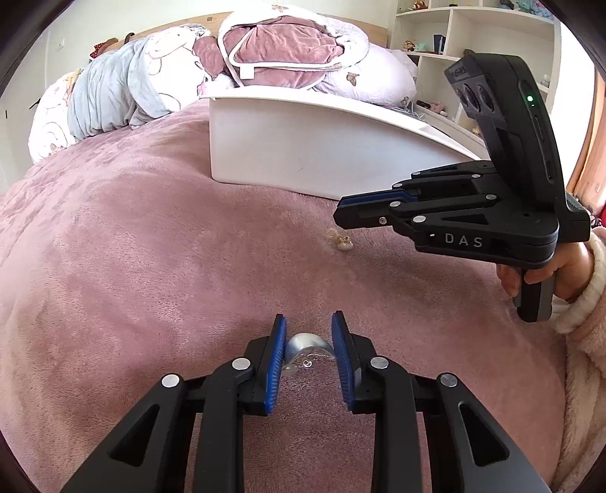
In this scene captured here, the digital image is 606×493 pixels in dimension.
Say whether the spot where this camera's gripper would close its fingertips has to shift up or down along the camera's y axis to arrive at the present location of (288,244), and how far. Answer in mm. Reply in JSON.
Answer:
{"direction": "up", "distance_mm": 48}

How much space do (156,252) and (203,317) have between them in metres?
0.055

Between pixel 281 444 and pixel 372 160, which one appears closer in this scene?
pixel 281 444

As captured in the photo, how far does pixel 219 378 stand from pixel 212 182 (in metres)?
0.207

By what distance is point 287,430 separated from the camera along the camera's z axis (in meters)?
0.090

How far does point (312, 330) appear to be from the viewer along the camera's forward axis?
133 mm

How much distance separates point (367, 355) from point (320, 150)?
0.597 feet

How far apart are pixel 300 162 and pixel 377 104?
90.5 cm

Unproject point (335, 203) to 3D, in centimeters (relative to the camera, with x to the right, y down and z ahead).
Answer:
(3.1, -6.0, 23.7)

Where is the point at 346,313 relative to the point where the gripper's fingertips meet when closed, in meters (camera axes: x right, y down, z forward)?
(0.027, -0.001, 0.016)

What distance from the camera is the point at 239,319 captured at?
0.422 feet

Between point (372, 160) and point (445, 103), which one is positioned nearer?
point (372, 160)

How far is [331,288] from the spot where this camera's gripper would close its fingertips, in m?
0.037

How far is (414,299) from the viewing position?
0.160m

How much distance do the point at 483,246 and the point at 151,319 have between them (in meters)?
0.170

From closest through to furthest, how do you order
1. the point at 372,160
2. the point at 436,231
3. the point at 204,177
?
1. the point at 436,231
2. the point at 372,160
3. the point at 204,177

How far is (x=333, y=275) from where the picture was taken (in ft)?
0.548

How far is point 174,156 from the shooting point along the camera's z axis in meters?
0.221

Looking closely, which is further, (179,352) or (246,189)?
(246,189)

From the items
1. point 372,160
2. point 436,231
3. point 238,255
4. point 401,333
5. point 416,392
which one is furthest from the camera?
point 372,160

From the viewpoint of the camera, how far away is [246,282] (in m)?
0.147

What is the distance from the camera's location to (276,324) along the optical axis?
4.22 inches

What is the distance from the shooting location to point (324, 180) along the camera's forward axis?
0.224 meters

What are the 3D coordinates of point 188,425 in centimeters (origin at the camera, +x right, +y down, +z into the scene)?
(-3.9, 5.5, 5.7)

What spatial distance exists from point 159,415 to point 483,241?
0.460 feet

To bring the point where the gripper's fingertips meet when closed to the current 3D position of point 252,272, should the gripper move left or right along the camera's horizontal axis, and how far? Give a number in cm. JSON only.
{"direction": "left", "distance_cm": 3.6}

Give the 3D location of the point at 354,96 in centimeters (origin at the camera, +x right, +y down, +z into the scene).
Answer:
(19.9, -67.0, 76.0)
